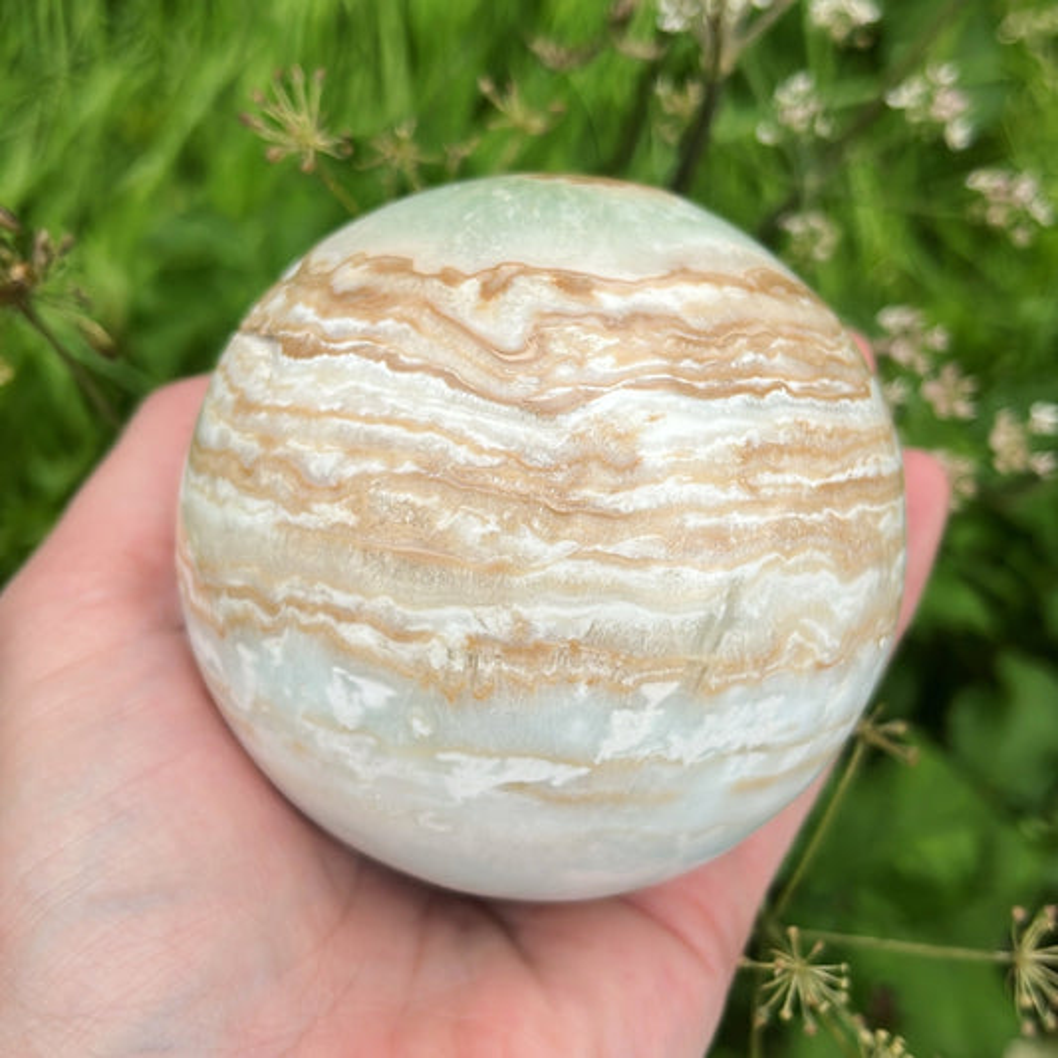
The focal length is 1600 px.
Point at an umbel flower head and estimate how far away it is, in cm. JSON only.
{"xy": [294, 120], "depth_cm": 27.1}
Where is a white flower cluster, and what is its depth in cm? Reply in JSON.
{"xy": [935, 104], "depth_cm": 32.1}
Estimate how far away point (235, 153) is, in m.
0.368
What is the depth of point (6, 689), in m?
0.277
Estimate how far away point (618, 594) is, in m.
0.229
